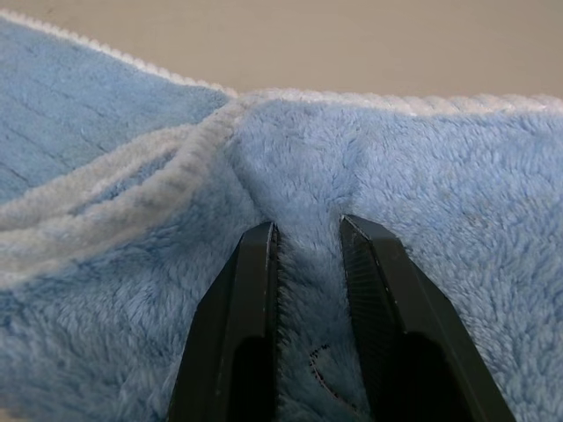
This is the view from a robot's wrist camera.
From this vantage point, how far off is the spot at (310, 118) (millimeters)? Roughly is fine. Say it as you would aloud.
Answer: one hundred eight millimetres
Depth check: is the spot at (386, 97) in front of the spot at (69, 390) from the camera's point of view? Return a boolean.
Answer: false
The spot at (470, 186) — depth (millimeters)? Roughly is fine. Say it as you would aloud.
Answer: ninety-three millimetres
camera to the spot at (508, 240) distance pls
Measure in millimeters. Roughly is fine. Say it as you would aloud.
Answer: eighty-five millimetres
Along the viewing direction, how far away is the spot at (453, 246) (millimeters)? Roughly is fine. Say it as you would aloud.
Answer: eighty-seven millimetres
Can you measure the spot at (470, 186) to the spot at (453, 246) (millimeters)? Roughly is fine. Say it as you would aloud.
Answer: nineteen millimetres
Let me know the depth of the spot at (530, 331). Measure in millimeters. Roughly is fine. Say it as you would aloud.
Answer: seventy-three millimetres
